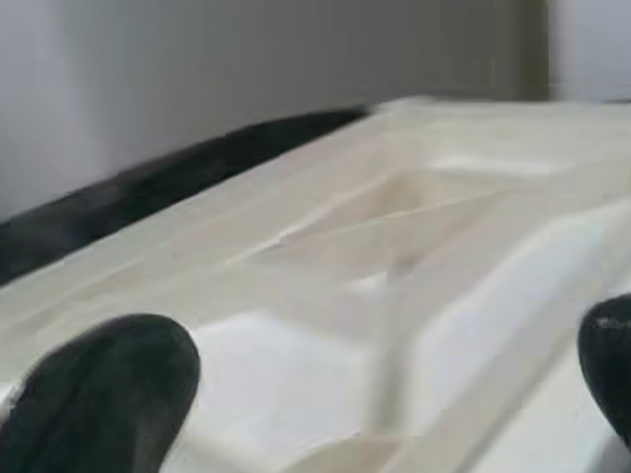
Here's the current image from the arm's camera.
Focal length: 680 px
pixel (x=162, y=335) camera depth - 9 centimetres
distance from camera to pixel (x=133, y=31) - 91 centimetres
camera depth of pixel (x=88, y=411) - 7 centimetres
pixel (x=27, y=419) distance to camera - 7 centimetres
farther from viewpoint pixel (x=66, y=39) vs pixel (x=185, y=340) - pixel (x=66, y=39)
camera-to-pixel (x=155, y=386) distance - 9 centimetres
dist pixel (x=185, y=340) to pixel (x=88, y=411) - 3 centimetres
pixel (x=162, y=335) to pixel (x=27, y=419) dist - 3 centimetres
